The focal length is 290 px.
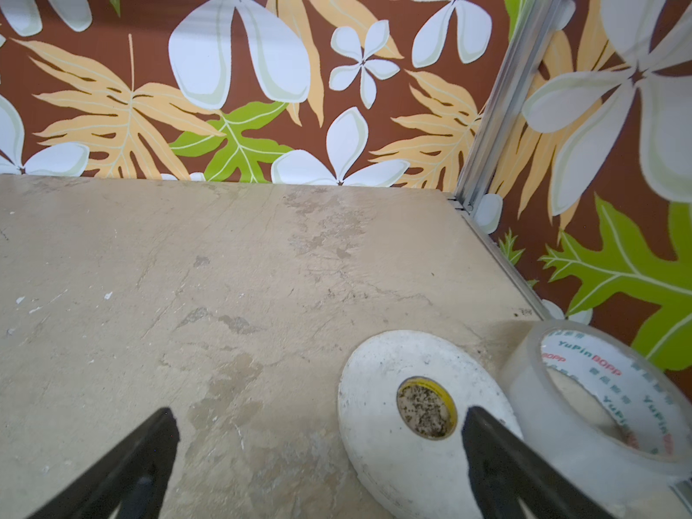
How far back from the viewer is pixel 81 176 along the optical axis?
425 mm

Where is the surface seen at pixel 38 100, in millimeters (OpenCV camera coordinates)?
(-425, -204, 360)

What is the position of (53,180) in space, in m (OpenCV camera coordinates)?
(-0.414, -0.105, 0.372)

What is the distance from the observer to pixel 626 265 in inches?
11.79

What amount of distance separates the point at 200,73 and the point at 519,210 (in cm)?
47.6

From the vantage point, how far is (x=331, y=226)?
37.9cm

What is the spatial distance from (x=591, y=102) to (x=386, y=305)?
11.89 inches

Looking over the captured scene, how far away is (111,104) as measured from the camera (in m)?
0.377

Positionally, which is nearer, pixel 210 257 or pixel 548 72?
pixel 210 257

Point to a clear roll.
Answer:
(606,394)

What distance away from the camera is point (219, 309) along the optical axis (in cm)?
25.4

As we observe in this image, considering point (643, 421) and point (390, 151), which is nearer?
point (643, 421)

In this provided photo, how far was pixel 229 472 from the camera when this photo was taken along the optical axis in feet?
0.551

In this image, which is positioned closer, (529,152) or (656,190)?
(656,190)

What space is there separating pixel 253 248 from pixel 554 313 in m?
0.366

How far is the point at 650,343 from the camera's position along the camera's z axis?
0.911 feet

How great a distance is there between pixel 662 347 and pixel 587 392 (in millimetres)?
87

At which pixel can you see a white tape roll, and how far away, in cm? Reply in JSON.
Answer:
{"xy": [411, 418], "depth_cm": 20.5}

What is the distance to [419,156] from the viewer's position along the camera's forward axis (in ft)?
1.604
